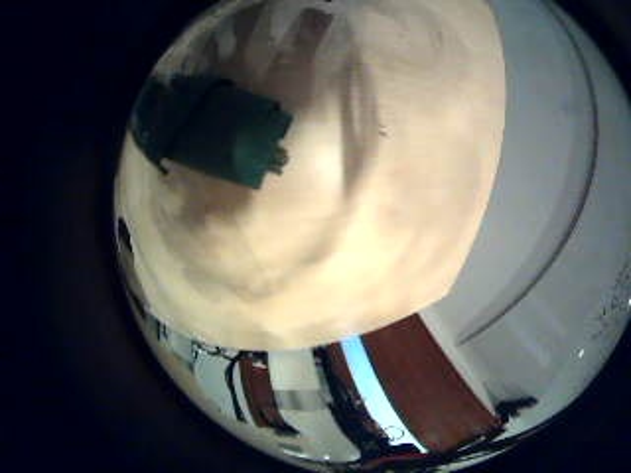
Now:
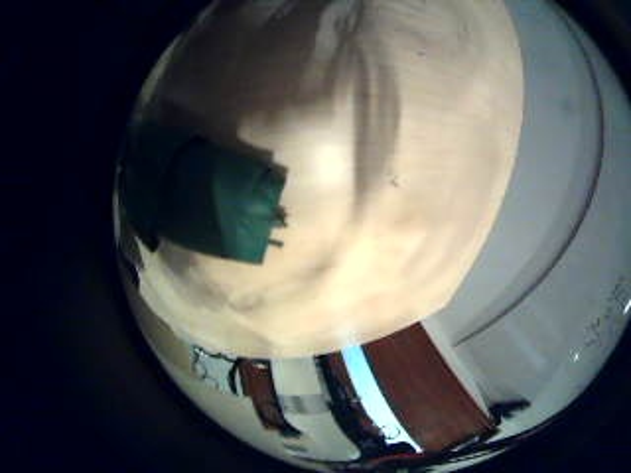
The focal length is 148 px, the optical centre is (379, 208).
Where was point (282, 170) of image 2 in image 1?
[287, 118]
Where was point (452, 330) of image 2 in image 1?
[454, 328]
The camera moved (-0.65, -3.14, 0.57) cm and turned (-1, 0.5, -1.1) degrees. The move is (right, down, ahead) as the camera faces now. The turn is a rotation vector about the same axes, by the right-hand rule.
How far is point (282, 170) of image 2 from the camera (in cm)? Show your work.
In image 1: (287, 118)
Lens distortion: too large to triangulate
Estimated depth ≈ 5.2 cm
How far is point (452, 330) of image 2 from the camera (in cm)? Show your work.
In image 1: (454, 328)
Lens distortion: too large to triangulate
Estimated depth ≈ 88.3 cm
